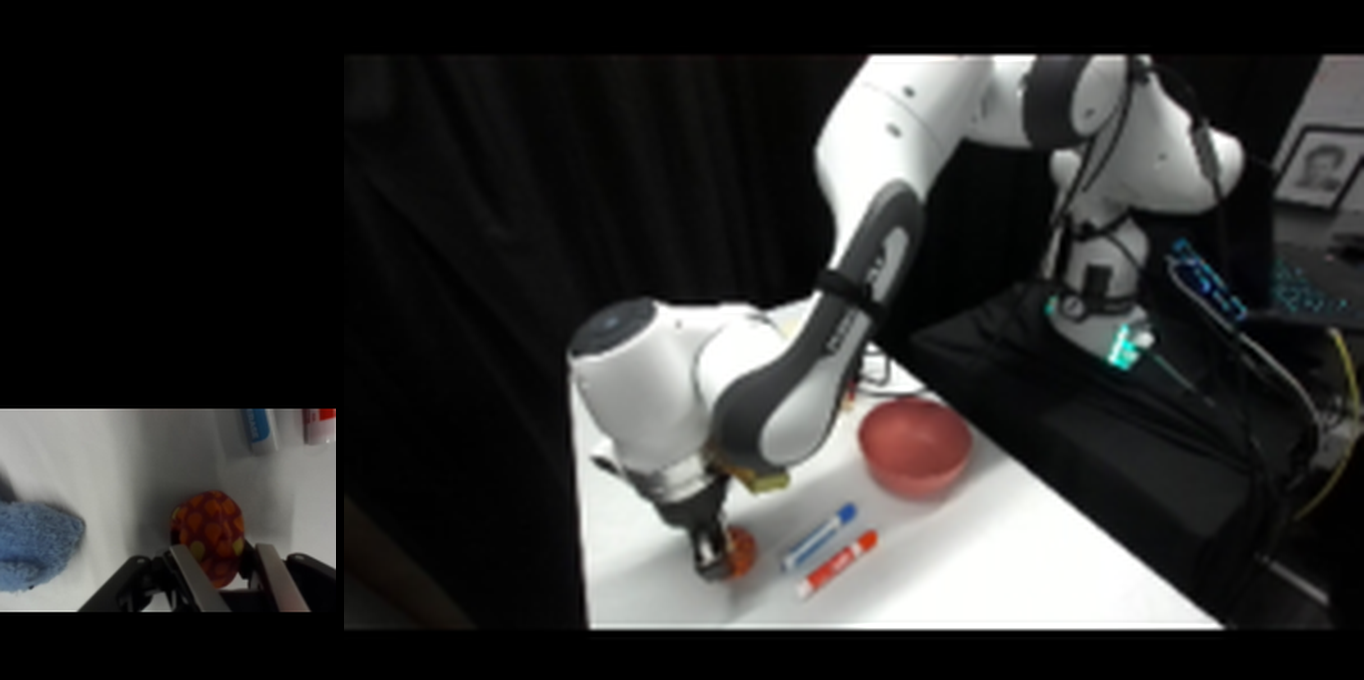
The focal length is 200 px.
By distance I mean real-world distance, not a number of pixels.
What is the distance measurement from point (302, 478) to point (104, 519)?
164 millimetres

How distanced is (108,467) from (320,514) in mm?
177

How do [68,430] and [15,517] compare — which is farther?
[68,430]

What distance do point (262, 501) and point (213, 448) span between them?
59 millimetres

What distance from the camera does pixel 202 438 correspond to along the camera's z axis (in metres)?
0.15

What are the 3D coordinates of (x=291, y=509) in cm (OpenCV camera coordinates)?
(10.2, -0.2, 16.1)

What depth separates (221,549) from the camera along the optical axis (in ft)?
0.38

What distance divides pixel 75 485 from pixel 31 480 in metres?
0.04

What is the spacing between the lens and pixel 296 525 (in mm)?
165

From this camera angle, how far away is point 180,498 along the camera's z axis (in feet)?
0.53

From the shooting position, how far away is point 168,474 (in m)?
0.15

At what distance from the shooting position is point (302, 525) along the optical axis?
0.17 m

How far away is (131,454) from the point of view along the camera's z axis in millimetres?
152

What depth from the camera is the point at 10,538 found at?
118 millimetres

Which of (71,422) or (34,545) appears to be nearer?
(34,545)

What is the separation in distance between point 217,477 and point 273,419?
0.176ft

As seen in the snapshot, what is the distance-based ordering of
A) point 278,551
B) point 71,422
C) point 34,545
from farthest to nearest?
point 278,551
point 71,422
point 34,545

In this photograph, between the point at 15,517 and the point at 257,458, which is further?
the point at 257,458

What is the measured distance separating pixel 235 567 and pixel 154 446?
10.4 cm

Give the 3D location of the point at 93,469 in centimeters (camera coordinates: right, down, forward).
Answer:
(-6.0, -3.4, 15.5)

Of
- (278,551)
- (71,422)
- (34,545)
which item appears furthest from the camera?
(278,551)

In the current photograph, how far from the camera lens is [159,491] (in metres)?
0.16

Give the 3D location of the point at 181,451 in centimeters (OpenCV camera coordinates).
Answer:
(1.1, -4.7, 15.1)
